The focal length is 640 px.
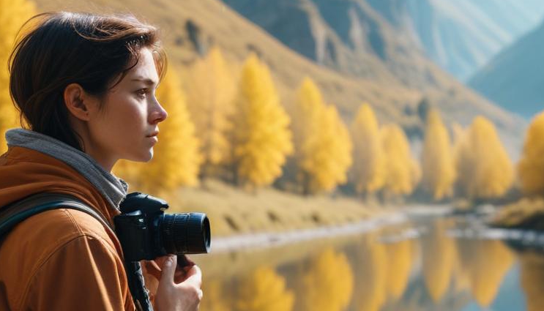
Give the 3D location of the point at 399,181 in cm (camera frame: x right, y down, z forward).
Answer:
(1424, 297, 7355)

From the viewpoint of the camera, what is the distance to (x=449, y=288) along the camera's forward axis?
1844cm

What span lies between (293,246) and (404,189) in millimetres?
47896

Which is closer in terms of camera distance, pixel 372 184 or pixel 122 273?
pixel 122 273

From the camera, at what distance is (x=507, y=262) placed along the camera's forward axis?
2401 centimetres

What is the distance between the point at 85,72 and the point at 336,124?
5665 centimetres

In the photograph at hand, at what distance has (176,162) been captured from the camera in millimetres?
31894

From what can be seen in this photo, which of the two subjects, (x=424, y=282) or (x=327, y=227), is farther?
(x=327, y=227)

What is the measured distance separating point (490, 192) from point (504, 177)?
2.28 meters

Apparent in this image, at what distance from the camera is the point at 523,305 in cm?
1567

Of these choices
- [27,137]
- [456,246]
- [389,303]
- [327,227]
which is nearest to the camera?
[27,137]

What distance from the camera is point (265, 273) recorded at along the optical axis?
19785 mm

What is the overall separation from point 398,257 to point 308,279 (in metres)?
8.35

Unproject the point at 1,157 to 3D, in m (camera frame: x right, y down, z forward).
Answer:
(-0.73, 0.00, 1.65)

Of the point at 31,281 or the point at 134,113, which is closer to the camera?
the point at 31,281

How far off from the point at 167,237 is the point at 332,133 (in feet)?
171

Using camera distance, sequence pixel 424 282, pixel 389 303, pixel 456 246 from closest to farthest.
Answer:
pixel 389 303, pixel 424 282, pixel 456 246

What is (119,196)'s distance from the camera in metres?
1.76

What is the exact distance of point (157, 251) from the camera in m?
1.68

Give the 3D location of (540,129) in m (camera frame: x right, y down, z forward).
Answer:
(18.22, -1.67, 45.76)

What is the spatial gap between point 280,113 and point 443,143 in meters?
41.9

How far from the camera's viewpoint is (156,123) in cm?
188

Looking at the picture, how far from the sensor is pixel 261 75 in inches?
1751
